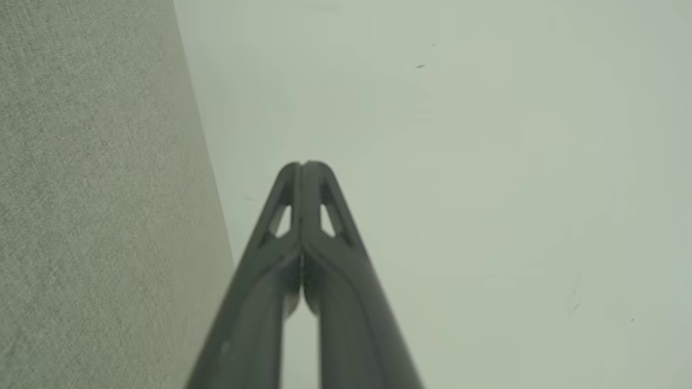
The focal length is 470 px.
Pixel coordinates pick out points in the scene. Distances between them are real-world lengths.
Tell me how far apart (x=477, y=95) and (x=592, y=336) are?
41.2cm

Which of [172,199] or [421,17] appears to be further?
[421,17]

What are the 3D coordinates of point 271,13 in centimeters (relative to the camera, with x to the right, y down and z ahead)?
(-8.5, -20.7, 51.2)

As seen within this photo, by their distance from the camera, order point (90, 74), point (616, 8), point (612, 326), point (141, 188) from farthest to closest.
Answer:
point (612, 326) → point (616, 8) → point (141, 188) → point (90, 74)

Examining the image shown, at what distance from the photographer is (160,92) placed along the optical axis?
0.274 meters

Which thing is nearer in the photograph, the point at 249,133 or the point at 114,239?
the point at 114,239

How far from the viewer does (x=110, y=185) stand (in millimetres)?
220

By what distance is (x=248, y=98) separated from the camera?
1.887 ft

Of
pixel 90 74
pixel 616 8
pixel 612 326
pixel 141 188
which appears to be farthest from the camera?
pixel 612 326

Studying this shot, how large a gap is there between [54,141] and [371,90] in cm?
42.6

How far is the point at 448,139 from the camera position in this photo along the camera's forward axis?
0.581 m

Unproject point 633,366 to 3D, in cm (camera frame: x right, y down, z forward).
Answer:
(41.9, 24.9, 76.4)

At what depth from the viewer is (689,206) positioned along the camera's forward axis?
0.611 meters

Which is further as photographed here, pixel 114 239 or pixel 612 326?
pixel 612 326

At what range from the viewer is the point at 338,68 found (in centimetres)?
55.0

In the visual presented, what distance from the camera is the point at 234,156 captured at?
62.7 centimetres

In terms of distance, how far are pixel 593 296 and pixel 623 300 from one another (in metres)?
0.042

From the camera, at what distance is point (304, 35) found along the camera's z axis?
1.729 feet

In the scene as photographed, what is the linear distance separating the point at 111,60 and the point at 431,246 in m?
0.519

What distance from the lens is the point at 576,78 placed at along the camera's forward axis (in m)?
0.531

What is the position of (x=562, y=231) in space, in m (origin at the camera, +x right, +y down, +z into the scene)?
(0.273, 0.044, 0.639)

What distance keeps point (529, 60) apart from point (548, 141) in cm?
10.2

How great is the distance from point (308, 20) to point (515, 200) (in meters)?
0.340
